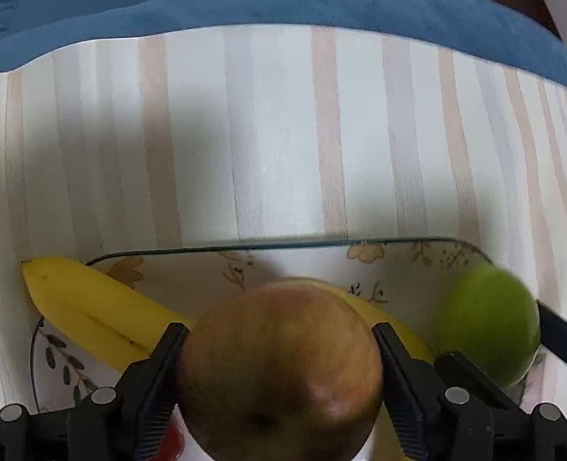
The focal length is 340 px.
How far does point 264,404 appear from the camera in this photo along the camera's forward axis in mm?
82

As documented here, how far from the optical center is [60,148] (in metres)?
0.16

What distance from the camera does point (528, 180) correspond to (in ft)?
0.75

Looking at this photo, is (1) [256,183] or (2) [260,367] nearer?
(2) [260,367]

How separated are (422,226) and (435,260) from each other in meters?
0.02

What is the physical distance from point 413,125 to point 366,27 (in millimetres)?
67

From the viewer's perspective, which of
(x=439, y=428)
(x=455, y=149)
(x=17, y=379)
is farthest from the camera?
(x=455, y=149)

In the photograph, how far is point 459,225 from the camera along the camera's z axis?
206mm

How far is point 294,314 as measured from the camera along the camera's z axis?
0.09 m

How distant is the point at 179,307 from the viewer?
163 mm

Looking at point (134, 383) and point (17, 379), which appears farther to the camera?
point (17, 379)

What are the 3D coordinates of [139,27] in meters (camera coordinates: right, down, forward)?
(-0.079, -0.114, 0.157)

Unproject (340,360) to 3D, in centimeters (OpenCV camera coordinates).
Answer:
(1.5, 3.4, 8.5)

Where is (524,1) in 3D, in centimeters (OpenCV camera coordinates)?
(135.2, -127.3, 123.3)

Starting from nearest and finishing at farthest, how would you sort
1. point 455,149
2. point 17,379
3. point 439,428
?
1. point 439,428
2. point 17,379
3. point 455,149

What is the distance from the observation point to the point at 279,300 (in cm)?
9.3

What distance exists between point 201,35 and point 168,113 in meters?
0.05

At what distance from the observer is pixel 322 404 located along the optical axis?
3.18 inches

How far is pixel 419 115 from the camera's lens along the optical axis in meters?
0.20

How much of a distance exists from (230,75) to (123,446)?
0.589 ft

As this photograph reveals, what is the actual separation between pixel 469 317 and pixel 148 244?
166mm

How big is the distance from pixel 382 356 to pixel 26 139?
208 mm
